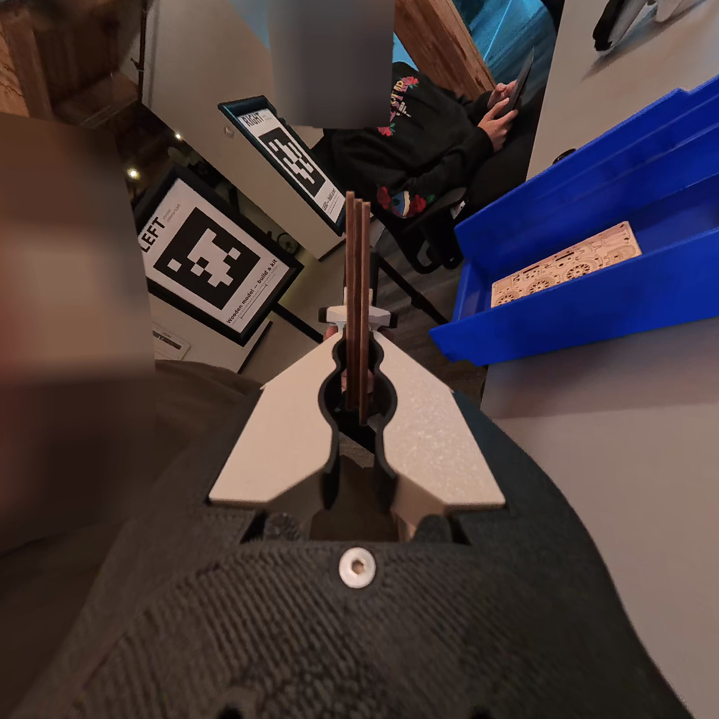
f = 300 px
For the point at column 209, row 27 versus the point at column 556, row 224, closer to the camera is the point at column 556, row 224.
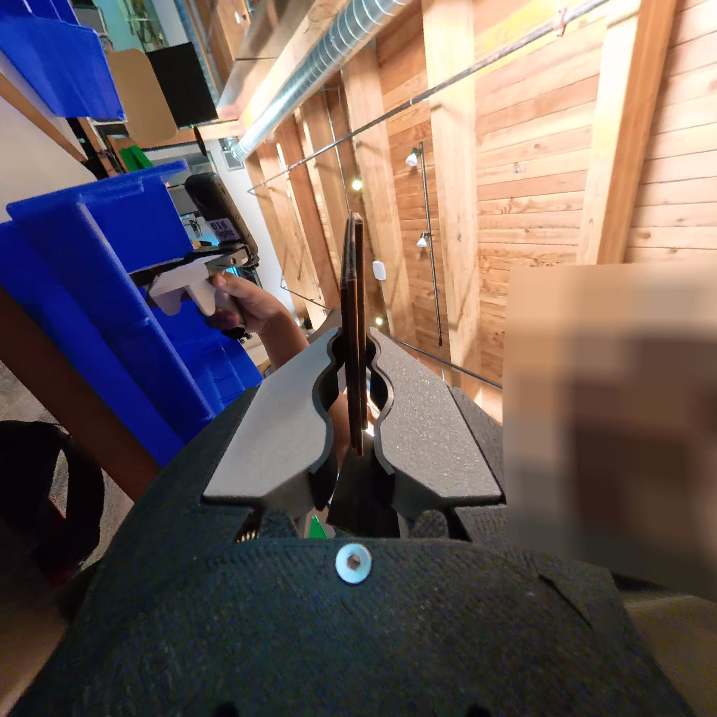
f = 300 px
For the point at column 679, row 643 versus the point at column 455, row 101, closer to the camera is the point at column 679, row 643.
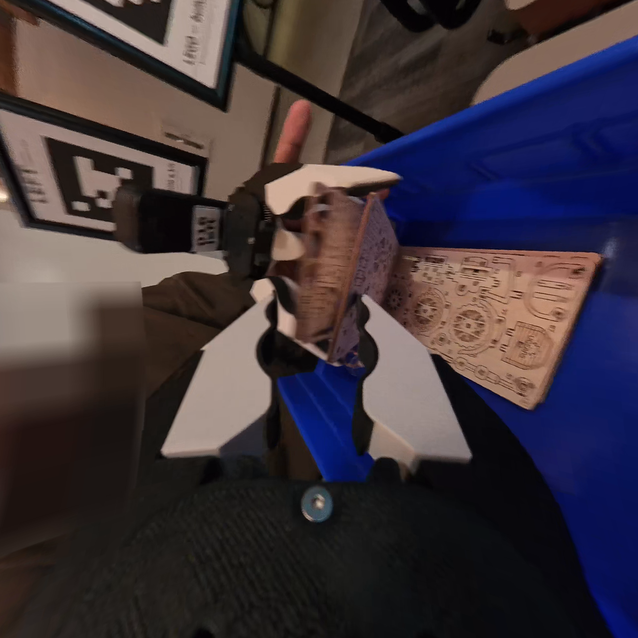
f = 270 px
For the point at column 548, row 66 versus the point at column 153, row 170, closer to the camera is the point at column 548, row 66.
